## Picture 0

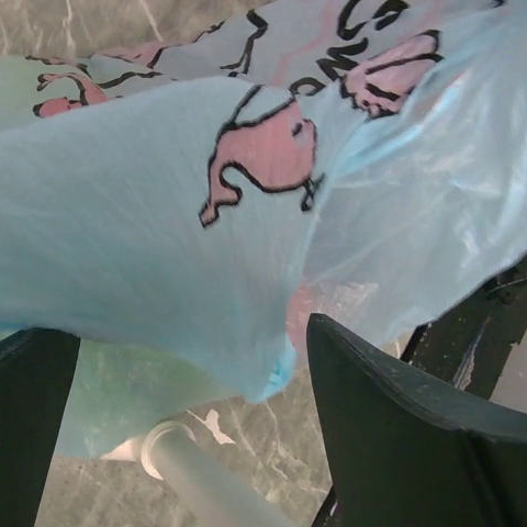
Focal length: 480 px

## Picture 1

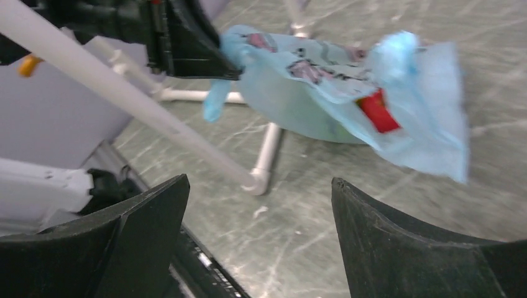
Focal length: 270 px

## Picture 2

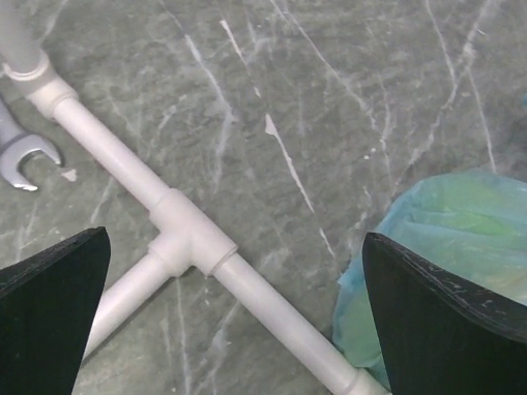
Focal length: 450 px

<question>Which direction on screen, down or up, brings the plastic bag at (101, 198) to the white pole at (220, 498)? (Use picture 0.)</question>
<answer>down</answer>
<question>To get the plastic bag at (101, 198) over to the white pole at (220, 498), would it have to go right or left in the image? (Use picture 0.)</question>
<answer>right</answer>
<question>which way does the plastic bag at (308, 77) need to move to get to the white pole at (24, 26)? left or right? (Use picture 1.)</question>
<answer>left</answer>
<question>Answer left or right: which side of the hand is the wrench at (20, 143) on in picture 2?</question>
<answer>left</answer>
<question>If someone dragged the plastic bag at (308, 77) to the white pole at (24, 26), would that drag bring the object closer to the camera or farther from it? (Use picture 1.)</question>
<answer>closer</answer>
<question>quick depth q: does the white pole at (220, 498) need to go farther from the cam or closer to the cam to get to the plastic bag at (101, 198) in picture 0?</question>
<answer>closer</answer>
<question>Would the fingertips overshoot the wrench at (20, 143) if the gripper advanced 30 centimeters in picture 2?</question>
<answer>Yes</answer>
